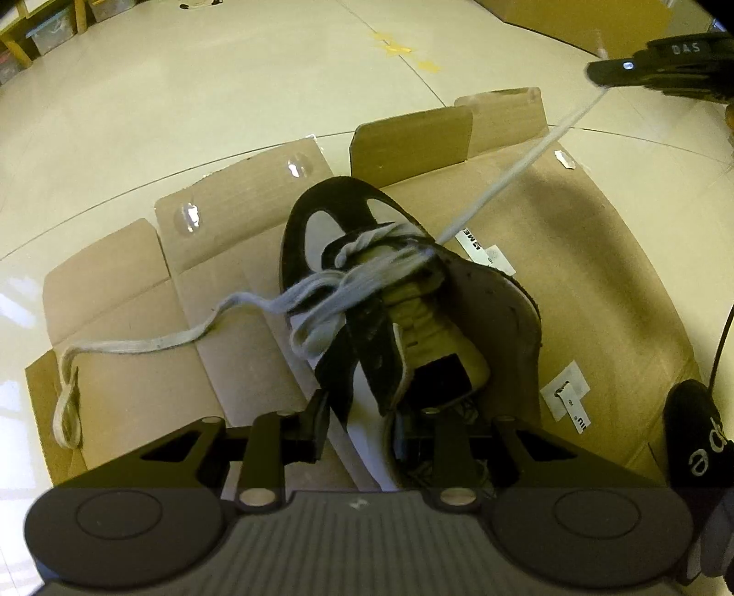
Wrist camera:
Question: Which of the flattened brown cardboard sheet at [574, 275] and the black-and-white suede sneaker at [367, 294] is at the front, depth-wise?
Answer: The black-and-white suede sneaker

Question: Depth to the point at [278, 289], please.
Answer: 0.234 metres

Question: how far away is the flat grey-white shoelace at [514, 170] from the camera in this shot
Answer: 0.300 metres

Question: what is distance of the point at [621, 258] to the camera
Answer: 0.279 metres

